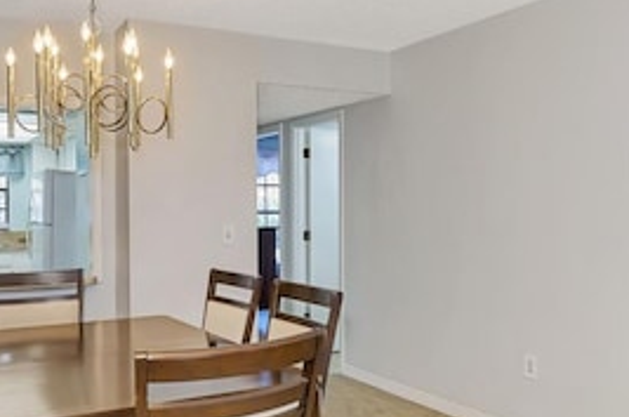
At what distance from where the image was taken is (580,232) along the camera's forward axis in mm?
3729

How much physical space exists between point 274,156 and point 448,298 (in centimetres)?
370

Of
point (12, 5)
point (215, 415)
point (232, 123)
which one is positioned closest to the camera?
point (215, 415)

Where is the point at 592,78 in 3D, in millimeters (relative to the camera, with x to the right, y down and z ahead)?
(1399, -661, 3648)

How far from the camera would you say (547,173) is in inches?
153

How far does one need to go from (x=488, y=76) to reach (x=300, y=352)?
3.03m

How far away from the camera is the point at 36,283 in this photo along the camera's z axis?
128 inches

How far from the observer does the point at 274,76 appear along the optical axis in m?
4.55

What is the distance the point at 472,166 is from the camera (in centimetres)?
437

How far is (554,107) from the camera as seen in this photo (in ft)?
12.6

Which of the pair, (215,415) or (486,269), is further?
(486,269)

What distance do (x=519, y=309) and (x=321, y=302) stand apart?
1958 millimetres

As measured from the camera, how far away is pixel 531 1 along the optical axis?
3.92m

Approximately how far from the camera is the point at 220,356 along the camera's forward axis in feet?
4.94

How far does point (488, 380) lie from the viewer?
4.26 m

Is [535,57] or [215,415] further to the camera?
[535,57]

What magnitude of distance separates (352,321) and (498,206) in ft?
5.86

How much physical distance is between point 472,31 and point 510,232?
1257mm

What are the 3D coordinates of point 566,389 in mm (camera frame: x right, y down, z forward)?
(1318, 960, 3783)

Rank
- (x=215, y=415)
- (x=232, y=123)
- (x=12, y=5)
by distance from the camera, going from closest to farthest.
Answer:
(x=215, y=415) < (x=12, y=5) < (x=232, y=123)

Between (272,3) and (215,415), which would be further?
(272,3)

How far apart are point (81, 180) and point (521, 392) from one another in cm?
288

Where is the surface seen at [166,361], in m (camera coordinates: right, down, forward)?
(-0.32, 0.32, 1.44)
